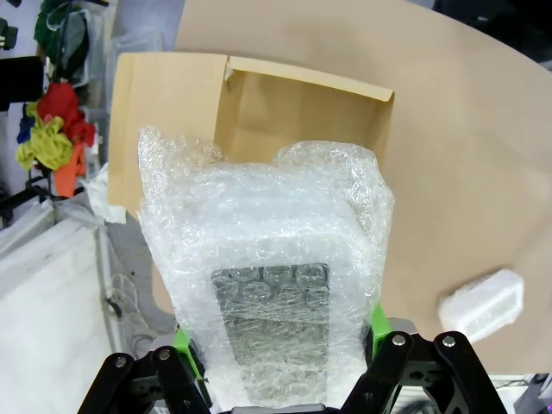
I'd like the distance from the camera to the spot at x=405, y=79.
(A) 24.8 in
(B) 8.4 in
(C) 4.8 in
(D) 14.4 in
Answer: D
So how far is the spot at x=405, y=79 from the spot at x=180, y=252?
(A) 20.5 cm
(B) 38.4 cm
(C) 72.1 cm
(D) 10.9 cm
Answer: B
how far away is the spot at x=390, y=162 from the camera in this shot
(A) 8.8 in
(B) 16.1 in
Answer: B
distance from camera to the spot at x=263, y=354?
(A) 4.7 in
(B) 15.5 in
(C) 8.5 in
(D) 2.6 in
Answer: A
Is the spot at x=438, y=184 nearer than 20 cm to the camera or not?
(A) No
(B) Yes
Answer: A
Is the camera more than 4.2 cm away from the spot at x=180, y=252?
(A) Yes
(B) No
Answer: A
